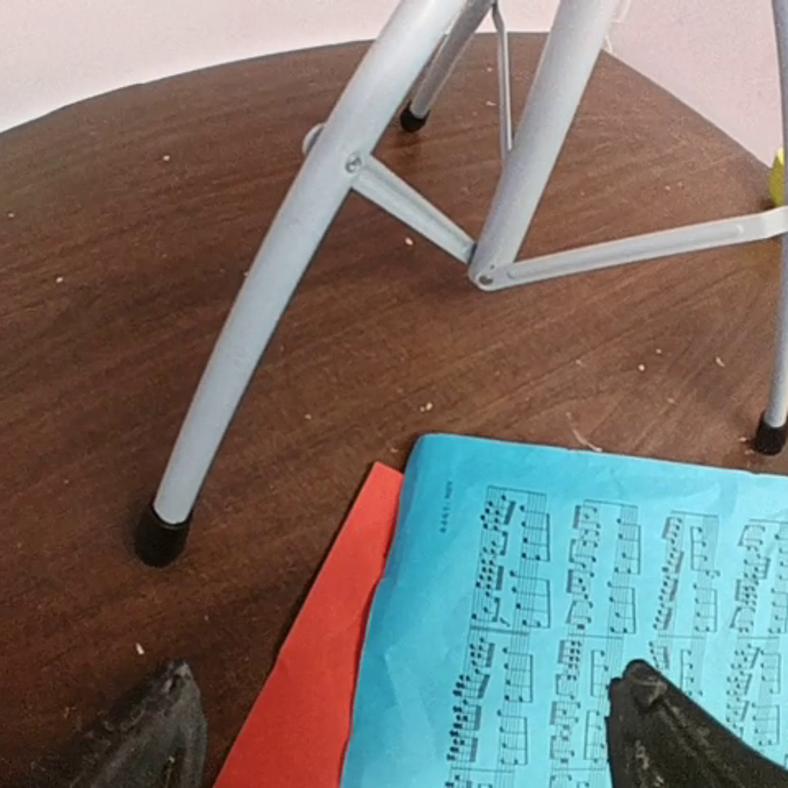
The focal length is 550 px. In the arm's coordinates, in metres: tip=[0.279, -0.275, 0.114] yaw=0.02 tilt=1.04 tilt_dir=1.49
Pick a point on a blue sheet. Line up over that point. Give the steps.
Blue sheet: at (544, 567)
Where the gripper would land: (357, 719)
Offset right in the picture: about 0.072 m
Offset up in the picture: about 0.059 m
Picture right, in the arm's axes = (cos(yaw), sin(yaw)) = (cos(0.02), sin(0.02)) = (1.000, 0.020)
Picture up, in the arm's axes = (-sin(yaw), cos(yaw)) = (-0.020, 1.000)
Move = offset right * picture right + offset up * picture up = 0.072 * (1.000, 0.020) + 0.059 * (-0.020, 1.000) = (0.071, 0.060) m
Goal = tip + move = (0.279, -0.275) + (0.071, 0.060) = (0.350, -0.215) m
Distance to move = sqrt(0.071^2 + 0.060^2) = 0.093 m
Lined up to begin with (within 0.02 m)? 0.093 >= 0.02, so no
